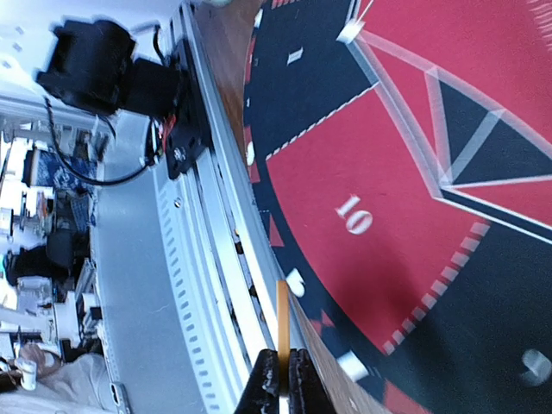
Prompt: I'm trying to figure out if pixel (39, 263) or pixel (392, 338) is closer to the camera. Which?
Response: Pixel (392, 338).

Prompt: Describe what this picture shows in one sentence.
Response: A tilted view from above a gripper holding a thin orange-brown stick shows a red and dark board with white markings beside a pale surface, with a blurry, cluttered room in the background.

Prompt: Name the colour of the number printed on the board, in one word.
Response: White

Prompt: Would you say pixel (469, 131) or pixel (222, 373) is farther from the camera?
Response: Pixel (222, 373).

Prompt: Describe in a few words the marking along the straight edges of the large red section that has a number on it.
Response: Dashed white lines

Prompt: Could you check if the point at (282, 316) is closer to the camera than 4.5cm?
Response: No.

